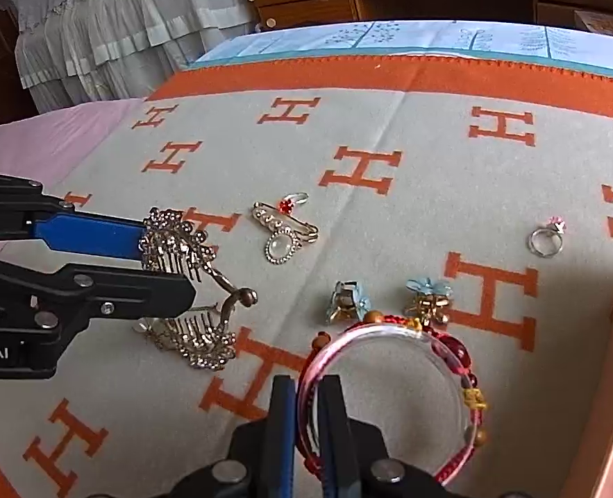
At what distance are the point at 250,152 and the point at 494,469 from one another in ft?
0.873

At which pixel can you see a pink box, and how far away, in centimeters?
(609,424), 9.1 centimeters

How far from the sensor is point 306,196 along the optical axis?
25.7cm

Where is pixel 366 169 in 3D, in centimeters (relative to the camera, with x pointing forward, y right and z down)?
(26.4, 3.8, -5.0)

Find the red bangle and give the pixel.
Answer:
[390,396]

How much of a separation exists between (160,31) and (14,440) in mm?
1448

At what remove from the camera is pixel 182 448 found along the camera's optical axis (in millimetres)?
164

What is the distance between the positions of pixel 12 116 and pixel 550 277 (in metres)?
3.443

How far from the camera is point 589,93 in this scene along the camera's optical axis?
27.3 cm

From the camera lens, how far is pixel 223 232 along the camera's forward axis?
25.6 centimetres

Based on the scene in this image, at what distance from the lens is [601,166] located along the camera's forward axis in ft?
0.705

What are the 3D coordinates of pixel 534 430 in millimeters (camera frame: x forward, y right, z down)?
(132, 85, 66)

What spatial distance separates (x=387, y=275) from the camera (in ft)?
0.660

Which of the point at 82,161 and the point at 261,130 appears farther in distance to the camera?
the point at 82,161

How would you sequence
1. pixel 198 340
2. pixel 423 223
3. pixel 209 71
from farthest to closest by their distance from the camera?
pixel 209 71
pixel 423 223
pixel 198 340

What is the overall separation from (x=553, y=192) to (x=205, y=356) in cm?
20.7

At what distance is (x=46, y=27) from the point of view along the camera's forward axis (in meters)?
1.578

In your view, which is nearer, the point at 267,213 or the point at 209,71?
the point at 267,213

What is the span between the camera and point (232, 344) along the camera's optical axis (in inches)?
7.68
